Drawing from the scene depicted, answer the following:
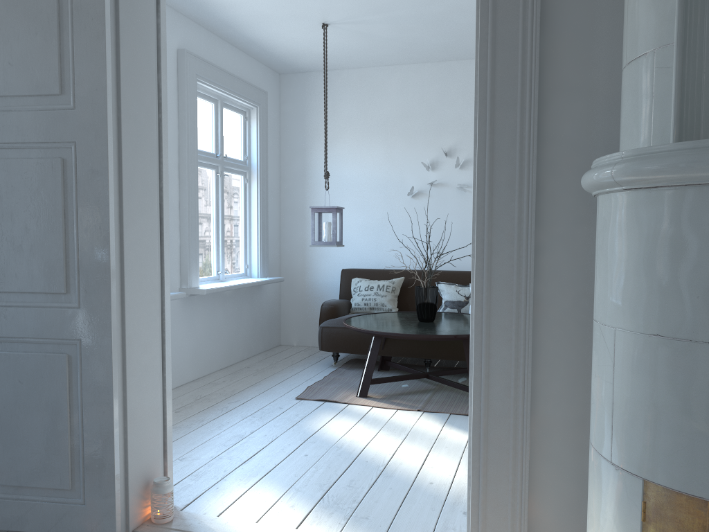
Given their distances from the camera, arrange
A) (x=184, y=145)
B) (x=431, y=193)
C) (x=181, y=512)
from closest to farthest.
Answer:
(x=181, y=512)
(x=184, y=145)
(x=431, y=193)

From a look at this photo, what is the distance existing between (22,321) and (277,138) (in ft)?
14.3

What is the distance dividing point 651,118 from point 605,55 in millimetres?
504

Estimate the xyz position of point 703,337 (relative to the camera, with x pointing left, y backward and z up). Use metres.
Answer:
(-0.69, -1.22, -0.12)

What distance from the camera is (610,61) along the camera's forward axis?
178 cm

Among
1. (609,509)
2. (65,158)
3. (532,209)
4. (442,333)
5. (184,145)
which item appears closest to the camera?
(609,509)

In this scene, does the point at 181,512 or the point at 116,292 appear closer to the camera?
the point at 116,292

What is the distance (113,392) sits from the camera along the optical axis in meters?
2.26

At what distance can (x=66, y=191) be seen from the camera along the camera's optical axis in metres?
2.23

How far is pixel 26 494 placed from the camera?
2.34 m

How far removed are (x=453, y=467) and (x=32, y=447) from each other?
1893mm

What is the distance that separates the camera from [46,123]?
2.22m

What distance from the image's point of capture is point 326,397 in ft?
14.3

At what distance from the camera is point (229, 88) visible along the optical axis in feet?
17.0

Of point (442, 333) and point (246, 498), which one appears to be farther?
point (442, 333)

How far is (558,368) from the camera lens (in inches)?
73.7

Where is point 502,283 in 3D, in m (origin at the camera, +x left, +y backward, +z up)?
(-0.45, -1.85, -0.02)

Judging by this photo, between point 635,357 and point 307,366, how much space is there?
167 inches

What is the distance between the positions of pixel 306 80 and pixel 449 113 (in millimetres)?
1511

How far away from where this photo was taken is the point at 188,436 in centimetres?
353

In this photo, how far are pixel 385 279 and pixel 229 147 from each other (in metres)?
1.88

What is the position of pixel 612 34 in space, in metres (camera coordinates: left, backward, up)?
(-0.74, -1.77, 0.70)

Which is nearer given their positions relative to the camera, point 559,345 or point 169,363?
point 559,345
